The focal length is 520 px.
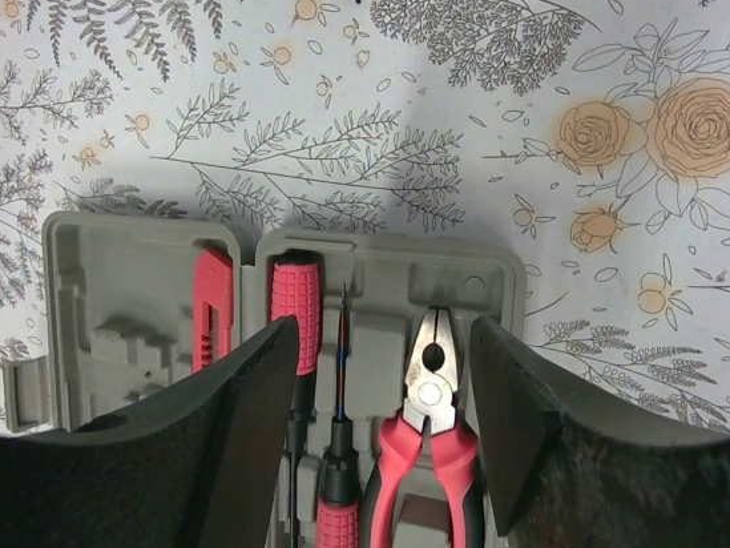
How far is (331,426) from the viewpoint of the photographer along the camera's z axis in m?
0.253

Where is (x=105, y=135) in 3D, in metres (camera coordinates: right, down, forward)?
(-0.143, -0.077, 0.289)

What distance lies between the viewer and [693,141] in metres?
0.199

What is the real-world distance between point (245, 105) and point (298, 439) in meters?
0.168

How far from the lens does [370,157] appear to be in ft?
0.796

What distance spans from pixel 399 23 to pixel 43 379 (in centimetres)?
26.8

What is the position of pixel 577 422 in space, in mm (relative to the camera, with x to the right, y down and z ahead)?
(30, 21, 72)

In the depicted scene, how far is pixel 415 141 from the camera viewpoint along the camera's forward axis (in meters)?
0.235

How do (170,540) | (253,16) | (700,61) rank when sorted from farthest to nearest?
(253,16) → (700,61) → (170,540)

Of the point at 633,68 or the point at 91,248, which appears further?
the point at 91,248

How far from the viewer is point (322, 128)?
24.8 cm

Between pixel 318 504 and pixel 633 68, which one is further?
pixel 318 504

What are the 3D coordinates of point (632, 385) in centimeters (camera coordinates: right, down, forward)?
(11.6, 4.8, 22.2)

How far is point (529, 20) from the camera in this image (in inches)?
8.32

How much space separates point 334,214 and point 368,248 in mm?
36

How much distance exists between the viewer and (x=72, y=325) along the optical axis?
301 mm

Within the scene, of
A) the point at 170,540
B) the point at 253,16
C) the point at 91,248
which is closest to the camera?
the point at 170,540

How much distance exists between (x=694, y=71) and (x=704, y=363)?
0.119m

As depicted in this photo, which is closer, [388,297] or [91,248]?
[388,297]

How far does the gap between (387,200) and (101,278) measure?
173mm

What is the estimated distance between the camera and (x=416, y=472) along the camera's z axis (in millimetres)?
253

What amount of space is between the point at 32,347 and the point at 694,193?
1.224ft

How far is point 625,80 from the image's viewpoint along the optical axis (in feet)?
0.667
